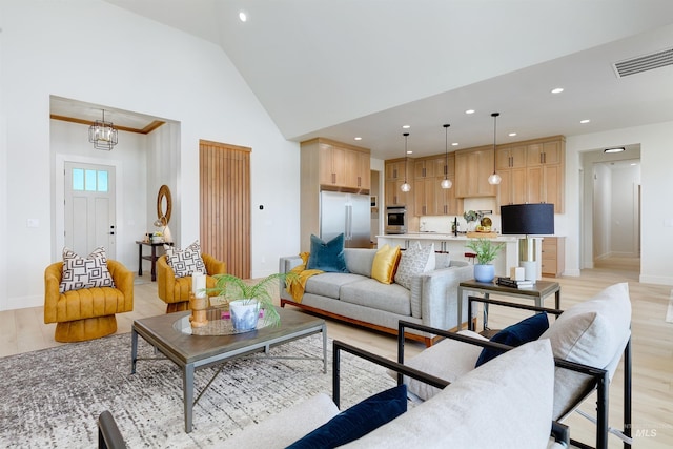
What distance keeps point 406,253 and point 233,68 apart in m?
5.02

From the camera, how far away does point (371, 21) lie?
4.16 meters

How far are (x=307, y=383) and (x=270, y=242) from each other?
479 centimetres

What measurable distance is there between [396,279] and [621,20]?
3046mm

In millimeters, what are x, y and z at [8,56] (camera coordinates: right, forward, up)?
(-4046, 4250, 2078)

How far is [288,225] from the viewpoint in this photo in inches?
283

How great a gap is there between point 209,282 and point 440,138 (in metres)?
5.29

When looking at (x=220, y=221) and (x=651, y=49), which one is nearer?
(x=651, y=49)

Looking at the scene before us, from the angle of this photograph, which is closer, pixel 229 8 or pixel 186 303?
pixel 186 303

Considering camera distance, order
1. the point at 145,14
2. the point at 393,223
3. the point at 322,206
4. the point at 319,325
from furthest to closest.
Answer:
1. the point at 393,223
2. the point at 322,206
3. the point at 145,14
4. the point at 319,325

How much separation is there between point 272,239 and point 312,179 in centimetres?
147

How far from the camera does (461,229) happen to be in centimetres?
861

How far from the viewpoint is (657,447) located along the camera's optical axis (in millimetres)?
1655

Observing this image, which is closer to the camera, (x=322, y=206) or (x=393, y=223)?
(x=322, y=206)

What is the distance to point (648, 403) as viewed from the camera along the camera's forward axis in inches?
80.4

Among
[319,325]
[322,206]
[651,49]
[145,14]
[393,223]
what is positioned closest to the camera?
[319,325]

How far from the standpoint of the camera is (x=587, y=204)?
319 inches

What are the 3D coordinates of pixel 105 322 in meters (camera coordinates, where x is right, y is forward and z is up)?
(-2.17, 3.24, -0.92)

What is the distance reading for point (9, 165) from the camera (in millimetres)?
4254

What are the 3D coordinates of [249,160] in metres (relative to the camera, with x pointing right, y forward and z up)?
(-1.66, 6.58, 1.23)

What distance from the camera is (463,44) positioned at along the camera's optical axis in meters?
3.86

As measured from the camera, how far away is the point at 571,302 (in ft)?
14.8

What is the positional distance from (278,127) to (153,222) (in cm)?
333
